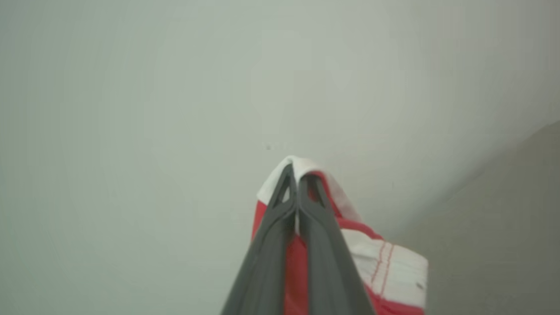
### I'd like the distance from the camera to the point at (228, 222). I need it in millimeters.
Looks like 531 mm.

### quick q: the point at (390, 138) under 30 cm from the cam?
no

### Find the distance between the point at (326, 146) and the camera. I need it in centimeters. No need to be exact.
55 cm or so.

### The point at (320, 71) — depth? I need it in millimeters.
Estimated at 508 mm.

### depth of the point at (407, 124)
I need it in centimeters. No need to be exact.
Somewhere near 58 cm.

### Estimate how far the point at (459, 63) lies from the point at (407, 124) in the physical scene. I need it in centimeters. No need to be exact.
I'd say 21 cm.

